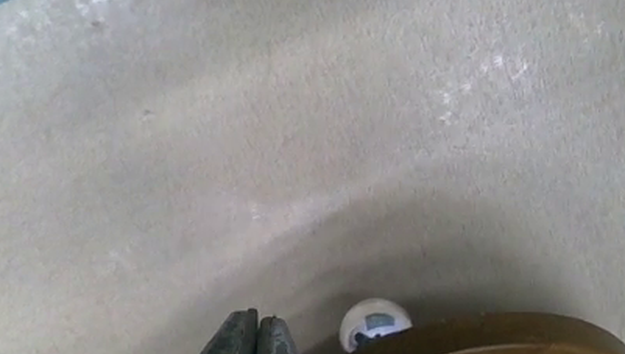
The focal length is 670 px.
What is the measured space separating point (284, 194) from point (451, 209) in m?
0.045

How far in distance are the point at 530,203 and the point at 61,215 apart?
0.125 meters

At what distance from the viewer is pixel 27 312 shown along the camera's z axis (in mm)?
189

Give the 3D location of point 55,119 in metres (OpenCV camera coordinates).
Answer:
(-0.064, -0.014, 0.165)

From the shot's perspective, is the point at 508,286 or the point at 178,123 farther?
the point at 508,286

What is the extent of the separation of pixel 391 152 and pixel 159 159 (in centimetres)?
5.9

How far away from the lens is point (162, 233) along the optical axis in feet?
0.588

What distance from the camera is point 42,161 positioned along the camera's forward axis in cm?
16.9

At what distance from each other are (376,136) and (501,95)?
0.104 ft

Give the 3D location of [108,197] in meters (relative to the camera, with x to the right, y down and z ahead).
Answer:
(-0.054, 0.005, 0.174)

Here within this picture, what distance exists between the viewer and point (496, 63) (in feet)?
0.536

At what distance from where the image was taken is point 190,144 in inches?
6.65

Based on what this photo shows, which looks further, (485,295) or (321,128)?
(485,295)

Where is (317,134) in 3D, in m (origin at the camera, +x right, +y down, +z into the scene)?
(0.001, -0.010, 0.169)

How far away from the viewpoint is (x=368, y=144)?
0.561 ft

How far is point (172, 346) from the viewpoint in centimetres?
19.6

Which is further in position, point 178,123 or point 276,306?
point 276,306

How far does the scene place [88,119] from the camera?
16.5 cm

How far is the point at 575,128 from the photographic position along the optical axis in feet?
0.563

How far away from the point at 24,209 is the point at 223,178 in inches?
2.12

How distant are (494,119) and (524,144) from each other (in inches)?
0.42
